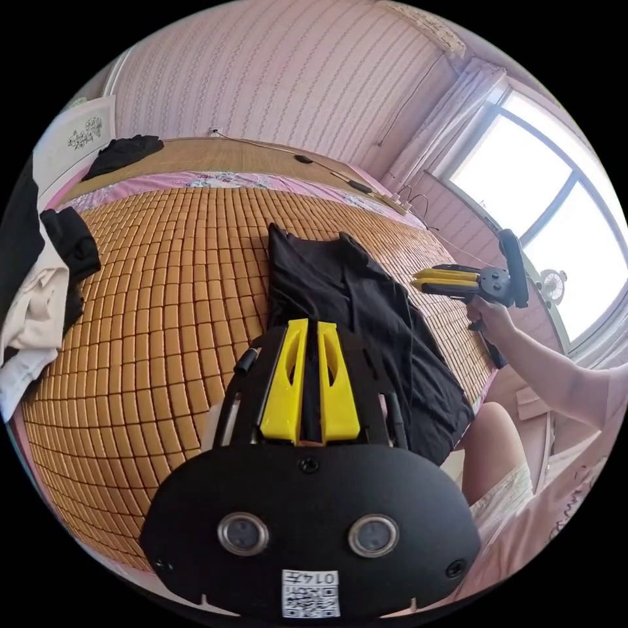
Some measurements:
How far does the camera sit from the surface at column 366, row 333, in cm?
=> 35.0
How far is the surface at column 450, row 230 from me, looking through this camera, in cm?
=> 133.3
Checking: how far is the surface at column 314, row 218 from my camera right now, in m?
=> 0.524
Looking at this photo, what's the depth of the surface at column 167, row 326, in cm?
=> 22.0
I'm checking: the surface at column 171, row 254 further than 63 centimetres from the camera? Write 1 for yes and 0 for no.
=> 0
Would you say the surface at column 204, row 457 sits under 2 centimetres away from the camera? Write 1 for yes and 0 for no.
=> 0
